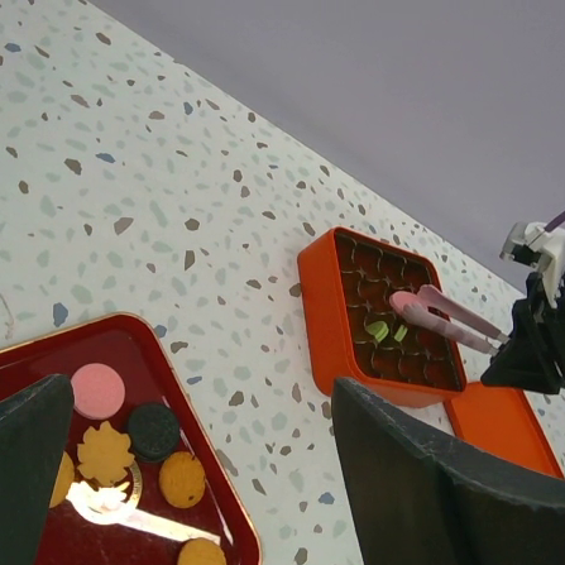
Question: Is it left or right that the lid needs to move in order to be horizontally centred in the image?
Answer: left

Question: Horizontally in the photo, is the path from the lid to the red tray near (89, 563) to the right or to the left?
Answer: left

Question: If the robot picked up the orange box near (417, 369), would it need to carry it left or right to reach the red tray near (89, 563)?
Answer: left

